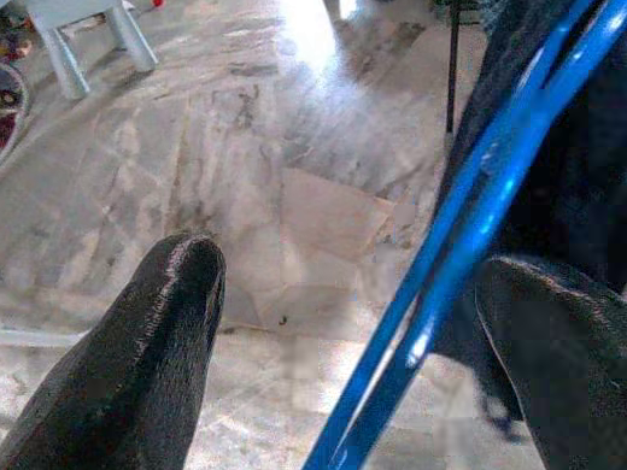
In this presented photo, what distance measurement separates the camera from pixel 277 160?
134.4 cm

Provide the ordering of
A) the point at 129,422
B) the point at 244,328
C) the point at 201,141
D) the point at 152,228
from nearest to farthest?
the point at 129,422 → the point at 244,328 → the point at 152,228 → the point at 201,141

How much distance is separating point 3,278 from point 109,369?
1327 millimetres

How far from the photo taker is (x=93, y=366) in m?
0.061

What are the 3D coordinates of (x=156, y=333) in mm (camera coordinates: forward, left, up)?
(67, 22, -14)

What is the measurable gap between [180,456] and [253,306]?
3.191 ft

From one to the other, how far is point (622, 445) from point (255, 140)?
1.405 metres

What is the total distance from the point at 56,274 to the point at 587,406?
1.274 m

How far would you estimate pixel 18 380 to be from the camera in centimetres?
98.6

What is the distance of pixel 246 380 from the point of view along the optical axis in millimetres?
931

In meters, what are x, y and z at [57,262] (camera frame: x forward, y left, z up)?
(1.187, 0.622, -0.066)

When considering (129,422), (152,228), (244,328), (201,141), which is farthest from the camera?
(201,141)

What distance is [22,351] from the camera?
103.1 cm

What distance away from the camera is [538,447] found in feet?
0.265

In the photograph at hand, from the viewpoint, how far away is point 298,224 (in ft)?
3.860

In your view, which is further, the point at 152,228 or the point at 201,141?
the point at 201,141

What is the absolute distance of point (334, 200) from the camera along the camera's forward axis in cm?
121.9

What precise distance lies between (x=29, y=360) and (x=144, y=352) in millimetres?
1135

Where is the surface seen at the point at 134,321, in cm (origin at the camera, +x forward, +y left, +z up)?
(6.8, 2.5, -1.2)

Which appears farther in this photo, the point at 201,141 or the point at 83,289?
the point at 201,141

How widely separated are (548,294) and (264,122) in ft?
4.746

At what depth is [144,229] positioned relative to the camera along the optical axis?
1.227 m
